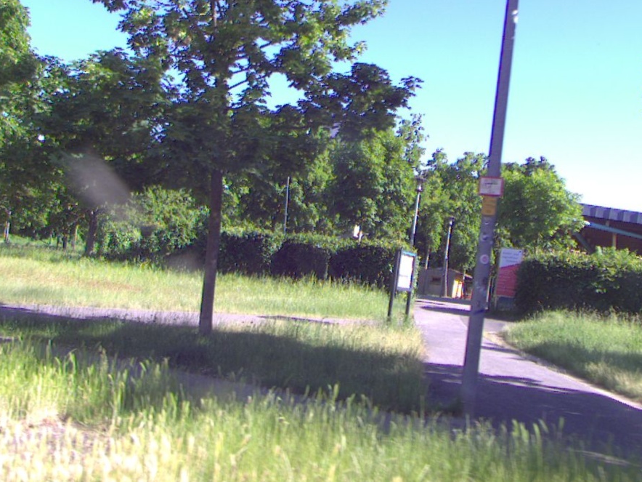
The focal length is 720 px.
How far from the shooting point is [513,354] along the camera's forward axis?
14.9 metres

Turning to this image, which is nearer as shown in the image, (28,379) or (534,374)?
(28,379)

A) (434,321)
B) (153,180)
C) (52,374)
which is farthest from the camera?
(434,321)

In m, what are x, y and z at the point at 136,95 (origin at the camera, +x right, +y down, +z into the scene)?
(-2.27, -1.70, 8.69)

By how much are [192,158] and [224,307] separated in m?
9.07

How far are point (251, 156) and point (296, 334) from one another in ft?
15.9

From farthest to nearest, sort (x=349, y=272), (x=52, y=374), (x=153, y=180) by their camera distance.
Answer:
1. (x=349, y=272)
2. (x=153, y=180)
3. (x=52, y=374)

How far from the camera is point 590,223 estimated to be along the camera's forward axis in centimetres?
2918

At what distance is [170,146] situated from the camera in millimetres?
7908

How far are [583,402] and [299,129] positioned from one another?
539 cm

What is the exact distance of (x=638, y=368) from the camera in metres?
14.2

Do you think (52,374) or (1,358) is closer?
(52,374)

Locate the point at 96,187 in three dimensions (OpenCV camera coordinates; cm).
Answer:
(-266, -61, 833)

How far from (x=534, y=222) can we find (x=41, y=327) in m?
20.0

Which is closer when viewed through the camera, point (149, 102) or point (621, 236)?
point (149, 102)

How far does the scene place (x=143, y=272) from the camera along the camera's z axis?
2775cm

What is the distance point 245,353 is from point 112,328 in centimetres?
230

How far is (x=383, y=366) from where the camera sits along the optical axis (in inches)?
386

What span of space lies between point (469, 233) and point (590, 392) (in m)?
37.0

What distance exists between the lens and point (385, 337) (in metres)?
12.7

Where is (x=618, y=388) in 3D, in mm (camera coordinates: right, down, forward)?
(4762, 2298, 11821)

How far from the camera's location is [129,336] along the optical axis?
10.1 metres

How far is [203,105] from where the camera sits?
8132 mm
